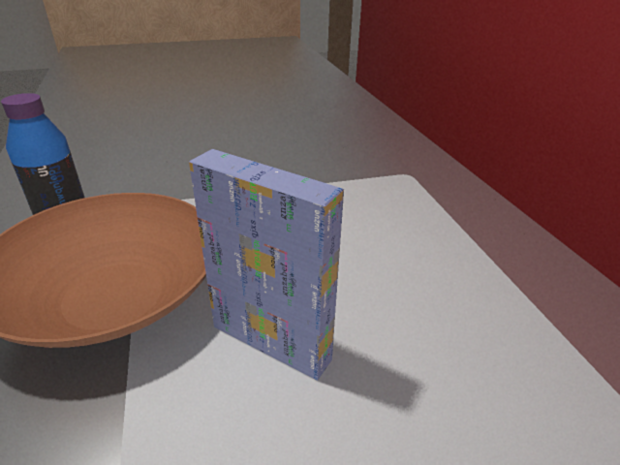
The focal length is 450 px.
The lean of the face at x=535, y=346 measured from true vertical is 90°.
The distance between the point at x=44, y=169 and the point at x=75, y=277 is 104 millimeters.
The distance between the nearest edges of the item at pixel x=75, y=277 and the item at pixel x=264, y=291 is 5 millimeters.
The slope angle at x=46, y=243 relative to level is 43°.
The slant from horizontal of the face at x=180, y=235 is 41°.
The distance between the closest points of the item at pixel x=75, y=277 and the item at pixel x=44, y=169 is 22 millimeters.
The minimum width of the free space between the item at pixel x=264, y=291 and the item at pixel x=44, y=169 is 201 millimeters.
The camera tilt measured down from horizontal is 35°.
